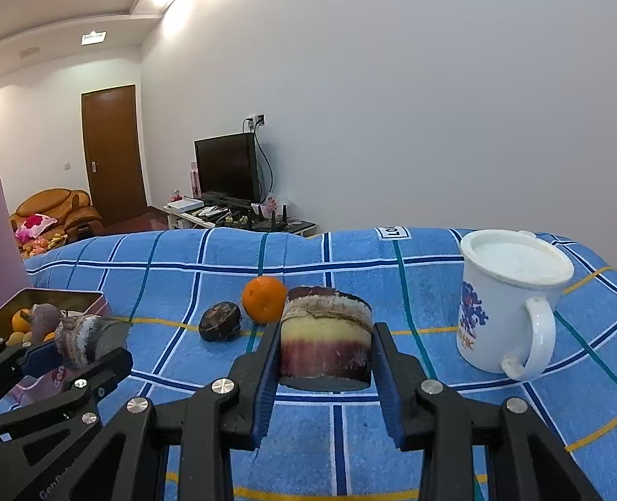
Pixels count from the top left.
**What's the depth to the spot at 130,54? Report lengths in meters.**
3.081 meters

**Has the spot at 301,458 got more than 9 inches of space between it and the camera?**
No

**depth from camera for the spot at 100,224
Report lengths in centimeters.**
268.6 centimeters

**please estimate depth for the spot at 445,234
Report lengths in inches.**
12.6 inches

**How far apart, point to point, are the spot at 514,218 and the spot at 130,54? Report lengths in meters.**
5.033 meters

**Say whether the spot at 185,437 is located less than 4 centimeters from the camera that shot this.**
No

